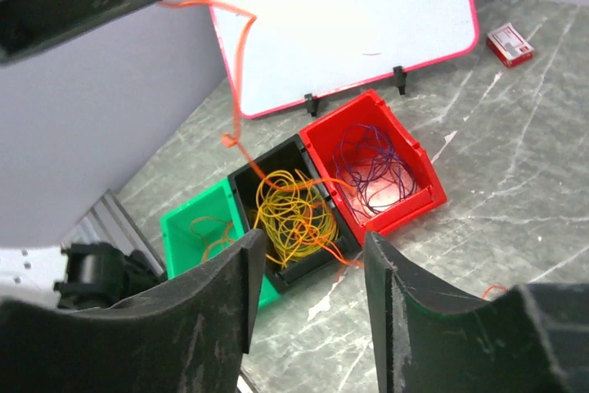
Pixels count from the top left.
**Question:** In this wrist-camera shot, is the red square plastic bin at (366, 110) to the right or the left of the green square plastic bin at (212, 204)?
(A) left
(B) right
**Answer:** (B)

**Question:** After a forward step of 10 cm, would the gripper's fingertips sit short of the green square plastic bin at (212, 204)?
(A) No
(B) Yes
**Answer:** (B)

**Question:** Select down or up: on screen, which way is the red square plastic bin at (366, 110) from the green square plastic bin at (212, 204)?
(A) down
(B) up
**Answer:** (B)

